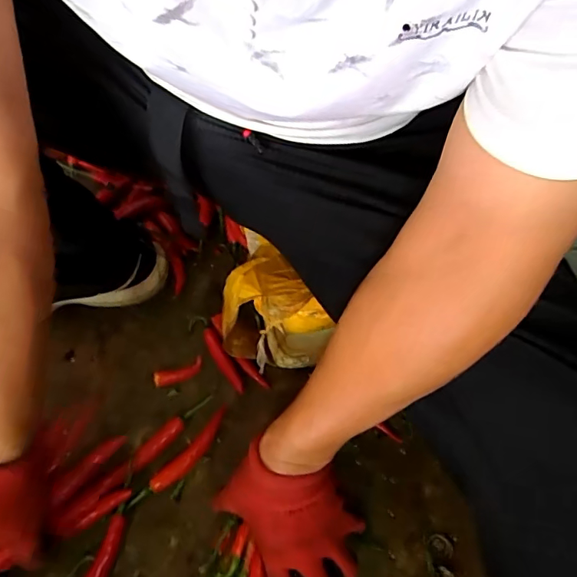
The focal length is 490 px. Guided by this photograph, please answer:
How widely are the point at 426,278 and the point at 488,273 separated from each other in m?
0.035

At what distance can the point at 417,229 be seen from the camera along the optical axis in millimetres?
300

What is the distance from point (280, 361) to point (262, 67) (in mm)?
364

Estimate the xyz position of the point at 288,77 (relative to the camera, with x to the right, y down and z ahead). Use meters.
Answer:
(0.000, -0.114, 0.263)

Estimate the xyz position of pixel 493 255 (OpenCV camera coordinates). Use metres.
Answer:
(0.112, -0.018, 0.268)

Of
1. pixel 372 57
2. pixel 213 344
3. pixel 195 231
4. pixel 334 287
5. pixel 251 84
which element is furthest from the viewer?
pixel 195 231

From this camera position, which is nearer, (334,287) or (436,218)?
(436,218)

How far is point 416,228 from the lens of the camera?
0.300m

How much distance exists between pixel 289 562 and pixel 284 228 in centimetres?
27.7

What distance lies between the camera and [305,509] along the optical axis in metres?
0.425

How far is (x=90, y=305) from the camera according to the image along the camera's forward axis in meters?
0.611

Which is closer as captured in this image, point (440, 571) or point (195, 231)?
point (440, 571)

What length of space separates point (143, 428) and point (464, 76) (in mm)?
473

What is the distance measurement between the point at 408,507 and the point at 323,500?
0.123m

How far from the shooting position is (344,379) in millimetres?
344

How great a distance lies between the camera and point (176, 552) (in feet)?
1.615

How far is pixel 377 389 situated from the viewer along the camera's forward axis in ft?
1.096

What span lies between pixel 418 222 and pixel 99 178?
570 mm

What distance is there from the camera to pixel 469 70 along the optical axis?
0.234 meters

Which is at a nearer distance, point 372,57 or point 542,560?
point 372,57

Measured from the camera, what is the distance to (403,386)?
1.082ft

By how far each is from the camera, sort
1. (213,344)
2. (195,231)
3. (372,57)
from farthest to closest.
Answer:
1. (195,231)
2. (213,344)
3. (372,57)

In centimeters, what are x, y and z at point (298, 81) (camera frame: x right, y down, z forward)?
(0.6, -11.2, 26.2)
